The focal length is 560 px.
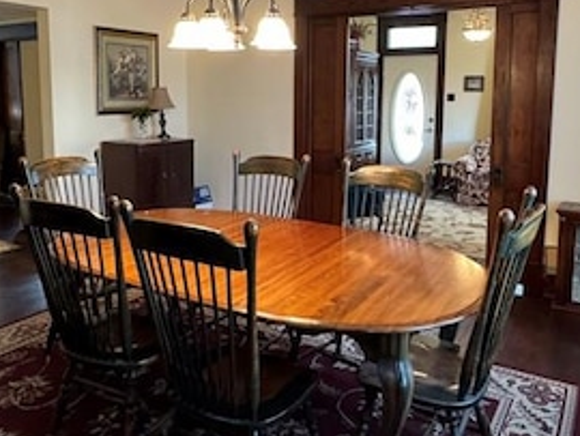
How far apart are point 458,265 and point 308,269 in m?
0.61

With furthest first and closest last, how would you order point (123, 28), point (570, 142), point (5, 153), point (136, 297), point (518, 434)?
point (5, 153) > point (123, 28) > point (570, 142) > point (136, 297) > point (518, 434)

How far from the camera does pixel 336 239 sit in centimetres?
266

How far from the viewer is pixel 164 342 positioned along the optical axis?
192 cm

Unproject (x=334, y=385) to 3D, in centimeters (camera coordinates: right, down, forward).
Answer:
(21, 81, 289)

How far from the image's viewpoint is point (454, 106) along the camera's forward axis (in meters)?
7.89

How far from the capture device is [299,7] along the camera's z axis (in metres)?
4.72

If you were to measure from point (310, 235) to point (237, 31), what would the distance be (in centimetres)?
101

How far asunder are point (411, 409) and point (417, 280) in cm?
44

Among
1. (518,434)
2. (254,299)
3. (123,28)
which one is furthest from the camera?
(123,28)

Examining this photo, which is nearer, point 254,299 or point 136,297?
point 254,299

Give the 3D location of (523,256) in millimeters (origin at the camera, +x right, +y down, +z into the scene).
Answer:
(735, 110, 1841)

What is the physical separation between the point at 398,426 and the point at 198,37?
5.37 ft

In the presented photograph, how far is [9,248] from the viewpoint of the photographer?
5.03 m

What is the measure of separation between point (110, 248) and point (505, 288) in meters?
1.60

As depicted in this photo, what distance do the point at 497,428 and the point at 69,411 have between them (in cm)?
188

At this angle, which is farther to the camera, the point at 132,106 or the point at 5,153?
the point at 5,153

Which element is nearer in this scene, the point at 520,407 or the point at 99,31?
the point at 520,407

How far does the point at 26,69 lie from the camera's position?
684cm

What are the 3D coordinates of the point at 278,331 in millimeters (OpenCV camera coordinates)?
(-81, 670, 3522)

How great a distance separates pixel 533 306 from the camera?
156 inches

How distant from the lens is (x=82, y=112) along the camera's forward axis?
4.55 metres

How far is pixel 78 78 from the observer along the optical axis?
447 centimetres
